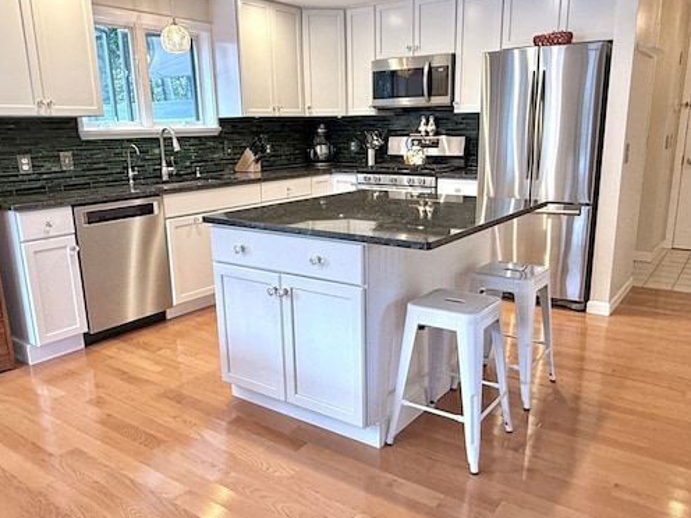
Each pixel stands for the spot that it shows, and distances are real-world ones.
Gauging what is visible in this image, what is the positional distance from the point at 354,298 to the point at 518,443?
0.93 meters

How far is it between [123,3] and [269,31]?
1153 mm

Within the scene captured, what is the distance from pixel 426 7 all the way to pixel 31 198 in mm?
3158

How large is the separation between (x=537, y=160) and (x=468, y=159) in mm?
1049

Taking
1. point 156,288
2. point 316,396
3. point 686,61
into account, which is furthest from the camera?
point 686,61

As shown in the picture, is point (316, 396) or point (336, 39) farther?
point (336, 39)

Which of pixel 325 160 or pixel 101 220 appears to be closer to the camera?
pixel 101 220

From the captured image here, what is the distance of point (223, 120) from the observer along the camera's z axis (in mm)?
4761

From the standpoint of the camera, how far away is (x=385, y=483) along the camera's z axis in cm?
207

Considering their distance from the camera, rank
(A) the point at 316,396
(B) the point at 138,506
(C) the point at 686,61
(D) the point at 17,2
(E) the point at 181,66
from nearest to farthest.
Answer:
(B) the point at 138,506, (A) the point at 316,396, (D) the point at 17,2, (E) the point at 181,66, (C) the point at 686,61

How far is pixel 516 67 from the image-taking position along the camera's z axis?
3.85 m

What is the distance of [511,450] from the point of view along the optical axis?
2.26 meters

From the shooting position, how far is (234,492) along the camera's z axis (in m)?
2.04

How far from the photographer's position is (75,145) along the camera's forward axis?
3.79m

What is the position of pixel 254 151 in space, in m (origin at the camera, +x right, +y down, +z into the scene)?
(-0.80, -0.94, 5.02)

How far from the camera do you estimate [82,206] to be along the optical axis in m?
3.29

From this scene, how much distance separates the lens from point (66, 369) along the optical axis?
10.4ft

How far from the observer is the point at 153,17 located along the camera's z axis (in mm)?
4154

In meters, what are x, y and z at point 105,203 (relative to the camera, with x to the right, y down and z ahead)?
(-1.41, -0.32, 3.40)

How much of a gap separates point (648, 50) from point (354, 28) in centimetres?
233

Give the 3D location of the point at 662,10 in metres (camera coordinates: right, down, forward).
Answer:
(2.46, -1.93, 4.45)

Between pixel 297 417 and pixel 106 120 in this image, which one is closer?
pixel 297 417

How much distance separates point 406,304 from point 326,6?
3.45 m
